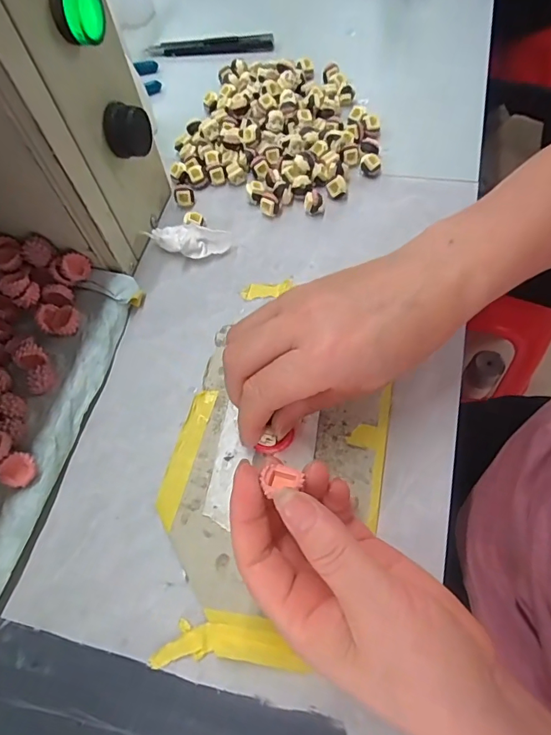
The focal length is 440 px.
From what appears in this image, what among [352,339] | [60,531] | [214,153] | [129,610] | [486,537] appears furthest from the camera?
[214,153]

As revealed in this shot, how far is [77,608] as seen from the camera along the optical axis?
9.32 inches

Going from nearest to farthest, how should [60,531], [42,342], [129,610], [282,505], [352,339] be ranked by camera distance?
[282,505], [352,339], [129,610], [60,531], [42,342]

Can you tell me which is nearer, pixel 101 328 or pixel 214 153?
pixel 101 328

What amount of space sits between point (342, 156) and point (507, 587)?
368 mm

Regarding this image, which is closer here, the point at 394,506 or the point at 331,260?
the point at 394,506

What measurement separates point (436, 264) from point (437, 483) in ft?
0.399

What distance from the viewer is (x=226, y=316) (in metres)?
0.327

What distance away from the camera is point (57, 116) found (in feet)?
0.863

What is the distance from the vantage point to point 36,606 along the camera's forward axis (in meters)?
0.240

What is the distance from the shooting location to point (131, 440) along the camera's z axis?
286mm

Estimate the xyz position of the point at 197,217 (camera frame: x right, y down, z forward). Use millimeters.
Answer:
(-61, -116, 365)

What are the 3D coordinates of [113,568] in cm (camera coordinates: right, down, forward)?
(-9.3, 11.6, 24.5)

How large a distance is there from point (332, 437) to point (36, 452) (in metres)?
0.183

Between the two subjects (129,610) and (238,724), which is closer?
(238,724)

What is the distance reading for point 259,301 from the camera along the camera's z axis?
33.1cm

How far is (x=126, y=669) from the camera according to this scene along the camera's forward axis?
0.217m

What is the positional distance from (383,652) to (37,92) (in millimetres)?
313

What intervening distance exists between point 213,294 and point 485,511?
290 mm

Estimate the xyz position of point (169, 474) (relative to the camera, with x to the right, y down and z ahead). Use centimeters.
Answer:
(-6.5, 6.7, 26.8)

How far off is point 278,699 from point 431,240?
0.802ft

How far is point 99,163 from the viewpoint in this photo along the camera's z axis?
305 millimetres

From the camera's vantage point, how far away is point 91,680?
0.216 metres
